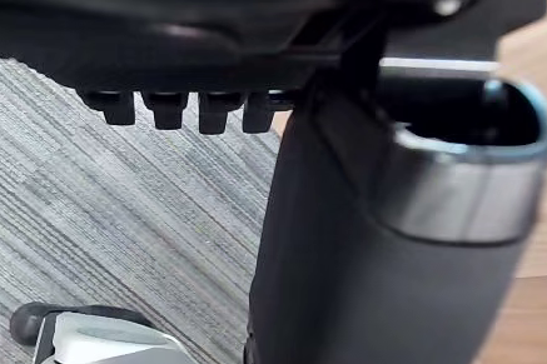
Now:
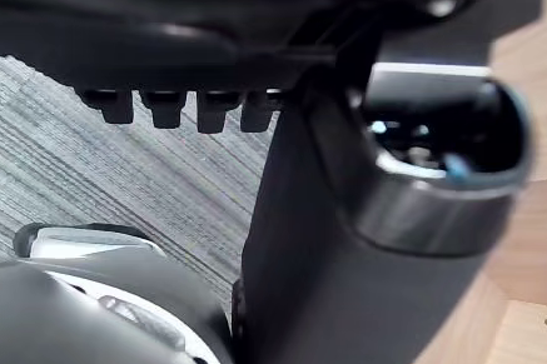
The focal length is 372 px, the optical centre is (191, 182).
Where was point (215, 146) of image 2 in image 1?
[219, 230]
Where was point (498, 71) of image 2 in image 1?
hidden
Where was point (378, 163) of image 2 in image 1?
moved
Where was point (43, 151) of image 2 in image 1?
[51, 229]
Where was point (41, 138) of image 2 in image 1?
[52, 216]
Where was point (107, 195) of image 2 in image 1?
[110, 275]
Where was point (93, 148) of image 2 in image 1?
[101, 227]
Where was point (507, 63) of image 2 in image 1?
hidden
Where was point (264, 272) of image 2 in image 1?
on the gripper
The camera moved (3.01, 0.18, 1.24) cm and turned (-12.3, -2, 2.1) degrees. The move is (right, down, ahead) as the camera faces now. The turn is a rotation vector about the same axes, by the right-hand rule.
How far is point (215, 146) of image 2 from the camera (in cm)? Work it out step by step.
Same point in image 1: (219, 230)
Lens distortion: small
With the camera's turn undone = (219, 230) rotated by (12.3, 2, -2.1) degrees = (232, 149)
Shift in x = 232 - 215 = 17 px
Pixels from centre = 232 - 191 = 41 px
Depth = (focal length * move right - pixels from centre * move ahead) / shift = (372 * 3.01 - 41 * 1.24) / 17 = (1119.72 - 50.84) / 17 = 1068.88 / 17 = 62.9 cm
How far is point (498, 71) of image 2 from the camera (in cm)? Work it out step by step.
Same point in image 1: hidden, so can't triangulate
Depth by eye ~ 40.9 cm
